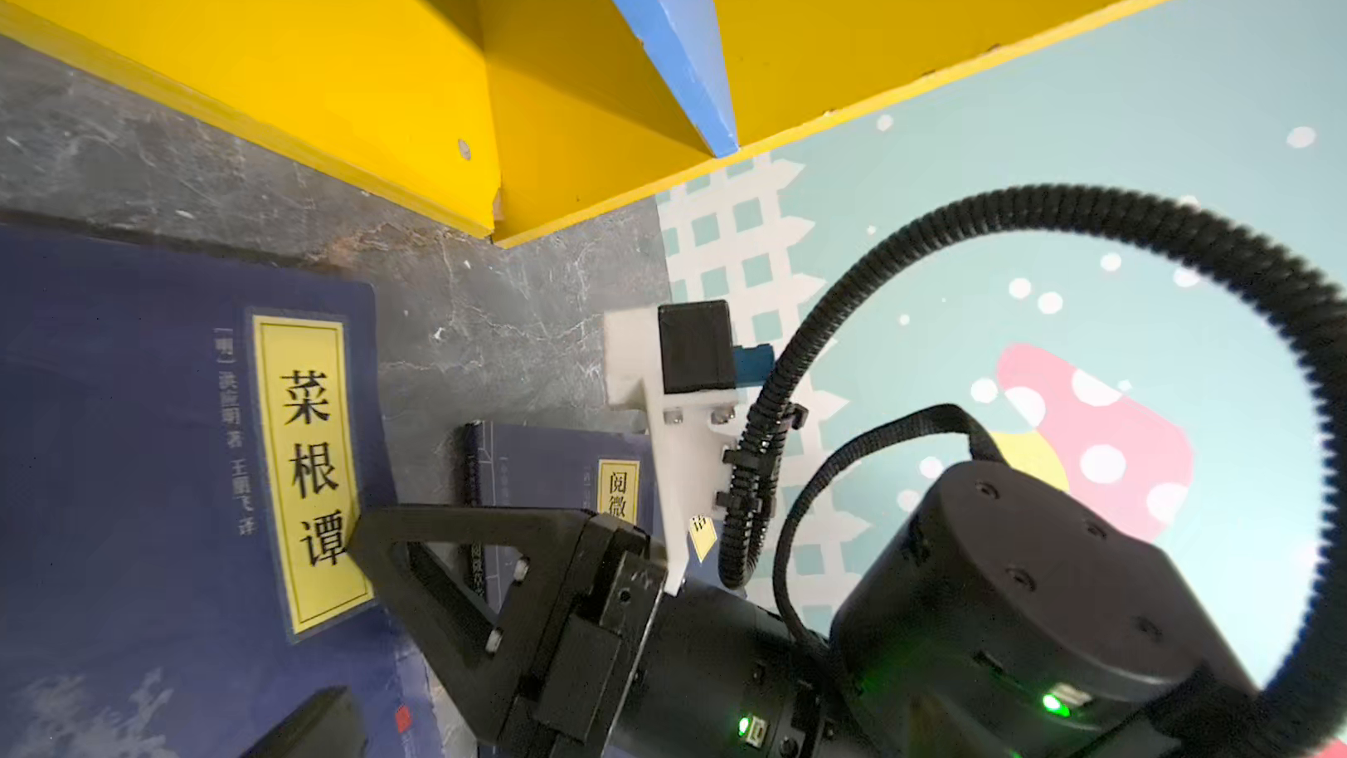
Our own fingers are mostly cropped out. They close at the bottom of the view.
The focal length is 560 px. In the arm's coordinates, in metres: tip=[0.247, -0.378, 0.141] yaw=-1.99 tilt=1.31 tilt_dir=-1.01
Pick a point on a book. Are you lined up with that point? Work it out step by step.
Book: at (94, 589)
Going straight down, the gripper lands at: (173, 722)
Error right in the picture: about -0.027 m
Error up in the picture: about 0.028 m
Picture right, in the arm's axes = (cos(yaw), sin(yaw)) = (cos(-1.99), sin(-1.99)) = (-0.407, -0.913)
Picture up, in the arm's axes = (-sin(yaw), cos(yaw)) = (0.913, -0.407)
Move = error right * picture right + error up * picture up = -0.027 * (-0.407, -0.913) + 0.028 * (0.913, -0.407) = (0.037, 0.013) m
New position = tip + move = (0.247, -0.378) + (0.037, 0.013) = (0.284, -0.365) m
Length of the move = sqrt(0.037^2 + 0.013^2) = 0.039 m
Lined up (within 0.02 m)? 0.039 >= 0.02, so no
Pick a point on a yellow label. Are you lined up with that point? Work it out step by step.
Yellow label: at (299, 346)
Going straight down, the gripper lands at: (173, 722)
Error right in the picture: about 0.001 m
Error up in the picture: about 0.106 m
Picture right, in the arm's axes = (cos(yaw), sin(yaw)) = (cos(-1.99), sin(-1.99)) = (-0.407, -0.913)
Picture up, in the arm's axes = (-sin(yaw), cos(yaw)) = (0.913, -0.407)
Move = error right * picture right + error up * picture up = 0.001 * (-0.407, -0.913) + 0.106 * (0.913, -0.407) = (0.096, -0.044) m
New position = tip + move = (0.247, -0.378) + (0.096, -0.044) = (0.343, -0.422) m
Length of the move = sqrt(0.096^2 + (-0.044)^2) = 0.106 m
Lined up (within 0.02 m)? 0.106 >= 0.02, so no
